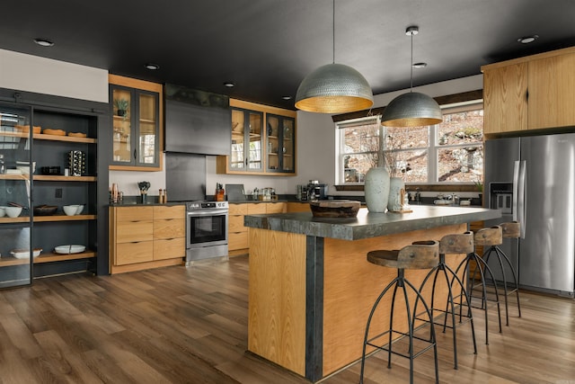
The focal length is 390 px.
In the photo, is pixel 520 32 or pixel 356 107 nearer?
pixel 356 107

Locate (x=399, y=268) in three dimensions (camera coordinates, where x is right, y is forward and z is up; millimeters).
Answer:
(643, 2256, -439)

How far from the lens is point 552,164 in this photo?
4.11 meters

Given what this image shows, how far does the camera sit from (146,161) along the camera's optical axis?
5.68m

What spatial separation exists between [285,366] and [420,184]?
4157mm

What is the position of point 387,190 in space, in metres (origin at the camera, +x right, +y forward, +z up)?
(0.78, 3.04, 0.01)

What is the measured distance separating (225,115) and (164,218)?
2.03m

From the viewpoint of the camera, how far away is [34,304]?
3799 mm

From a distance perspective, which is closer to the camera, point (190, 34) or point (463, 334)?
point (463, 334)

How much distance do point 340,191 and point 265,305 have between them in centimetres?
470

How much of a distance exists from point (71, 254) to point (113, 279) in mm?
662

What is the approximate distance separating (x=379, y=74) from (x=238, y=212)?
3.04m

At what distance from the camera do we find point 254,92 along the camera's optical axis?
20.8 ft

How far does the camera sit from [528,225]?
14.0ft

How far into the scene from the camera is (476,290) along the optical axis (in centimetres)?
441

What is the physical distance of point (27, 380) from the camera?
230 cm

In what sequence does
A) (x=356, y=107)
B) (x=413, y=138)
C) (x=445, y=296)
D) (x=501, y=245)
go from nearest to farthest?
(x=356, y=107) < (x=445, y=296) < (x=501, y=245) < (x=413, y=138)

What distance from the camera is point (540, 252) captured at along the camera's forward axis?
419 cm

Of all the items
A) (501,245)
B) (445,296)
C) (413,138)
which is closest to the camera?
(445,296)

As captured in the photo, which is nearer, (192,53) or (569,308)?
(569,308)

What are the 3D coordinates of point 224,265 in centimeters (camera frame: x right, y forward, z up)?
(-93, 579, -109)

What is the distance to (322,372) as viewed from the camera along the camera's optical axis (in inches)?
93.5

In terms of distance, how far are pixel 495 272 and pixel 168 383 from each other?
3817 mm
